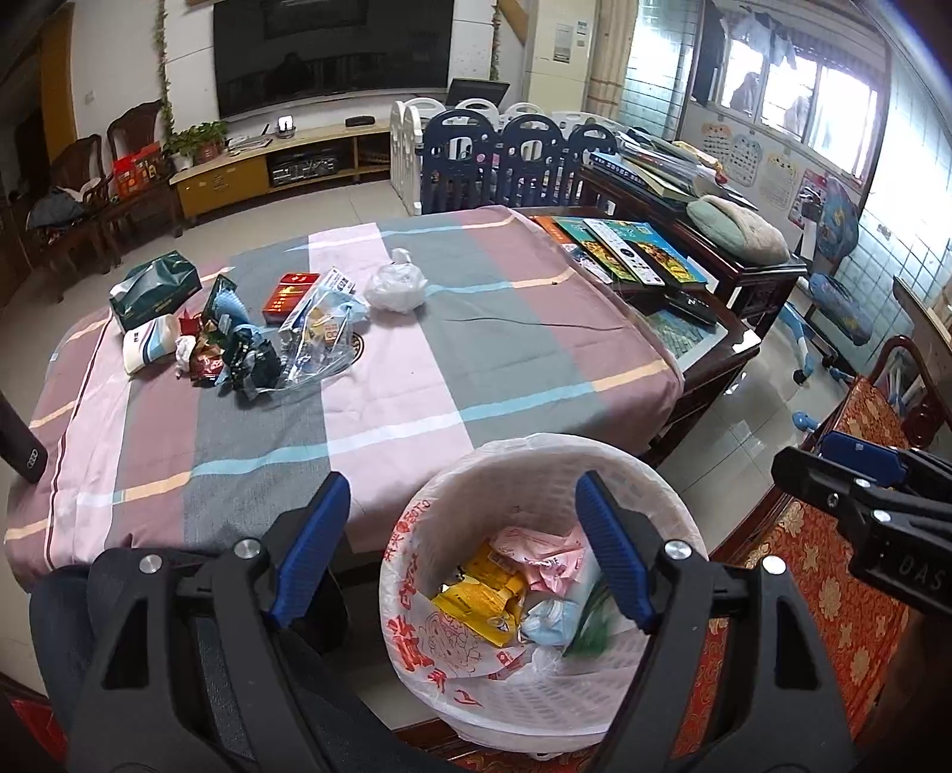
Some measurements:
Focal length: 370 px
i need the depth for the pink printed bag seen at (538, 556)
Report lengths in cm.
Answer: 37.1 cm
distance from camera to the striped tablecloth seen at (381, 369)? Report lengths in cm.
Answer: 39.1 cm
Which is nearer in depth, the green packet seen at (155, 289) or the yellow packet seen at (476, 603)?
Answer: the yellow packet
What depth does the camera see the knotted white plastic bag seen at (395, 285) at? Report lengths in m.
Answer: 0.418 m
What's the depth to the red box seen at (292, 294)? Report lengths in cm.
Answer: 44.7 cm
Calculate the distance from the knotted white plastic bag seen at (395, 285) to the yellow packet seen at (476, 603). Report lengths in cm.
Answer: 36.6 cm
